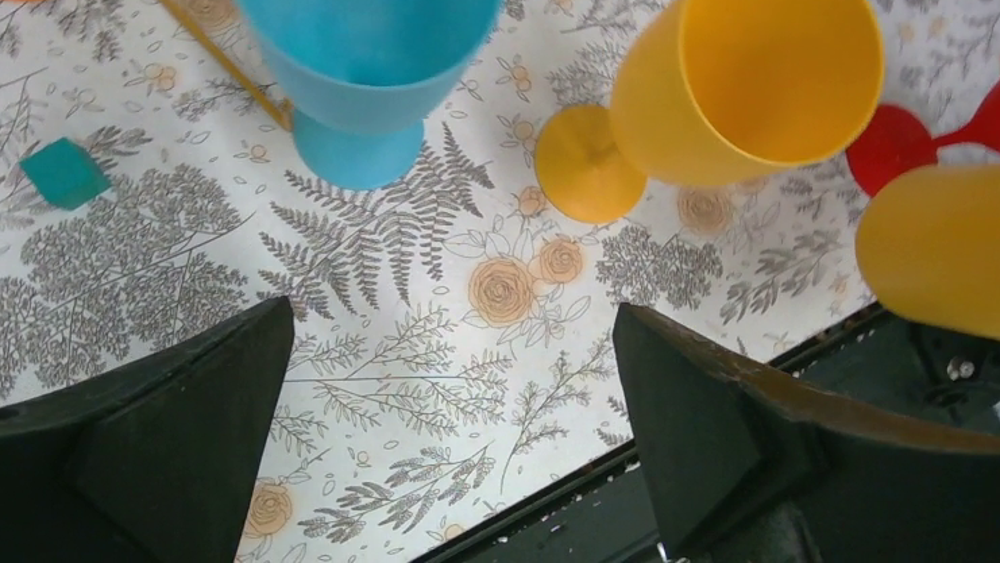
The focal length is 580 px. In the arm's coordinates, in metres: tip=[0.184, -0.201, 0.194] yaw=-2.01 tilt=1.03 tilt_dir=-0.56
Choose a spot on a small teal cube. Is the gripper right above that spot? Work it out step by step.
Small teal cube: pixel (61, 168)
Going straight down, the gripper lands at: (388, 323)
Gap right in the picture ≈ -0.164 m
Gap up in the picture ≈ 0.073 m
Picture right, in the arm's axes = (cos(yaw), sin(yaw)) = (cos(-2.01), sin(-2.01)) = (-0.425, -0.905)
Picture up, in the arm's axes = (-sin(yaw), cos(yaw)) = (0.905, -0.425)
Move = gap right × picture right + gap up × picture up = -0.164 × (-0.425, -0.905) + 0.073 × (0.905, -0.425) = (0.136, 0.117) m
New position = tip + move = (0.184, -0.201) + (0.136, 0.117) = (0.320, -0.084) m
Length of the move = √(0.136² + 0.117²) = 0.179 m
Lined up (within 0.02 m)? 0.179 ≥ 0.02, so no
